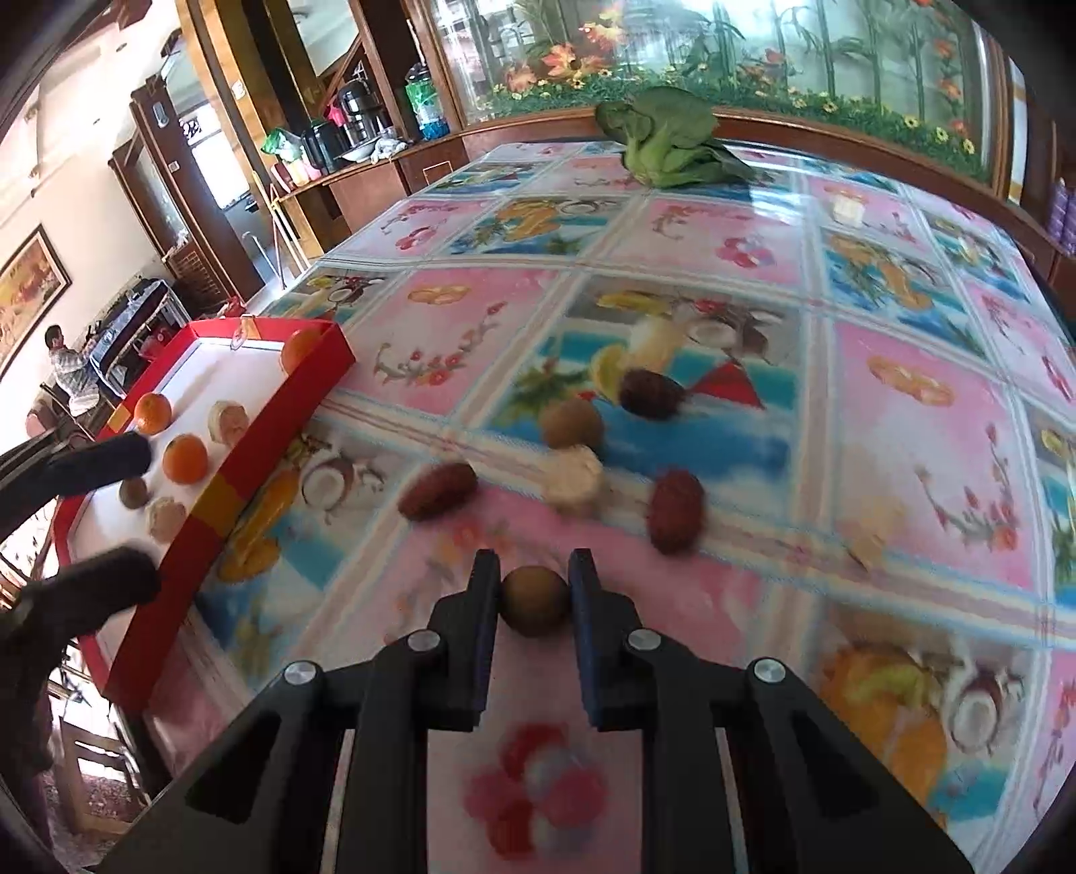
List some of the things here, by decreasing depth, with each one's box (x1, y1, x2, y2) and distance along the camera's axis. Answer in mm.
green leafy vegetable: [595, 86, 755, 188]; 270 mm
small orange fruit: [280, 327, 322, 375]; 209 mm
beige dried food piece: [207, 400, 249, 447]; 195 mm
small orange fruit: [162, 434, 208, 485]; 178 mm
beige dried food piece: [543, 446, 603, 516]; 133 mm
beige dried food piece: [844, 500, 906, 571]; 107 mm

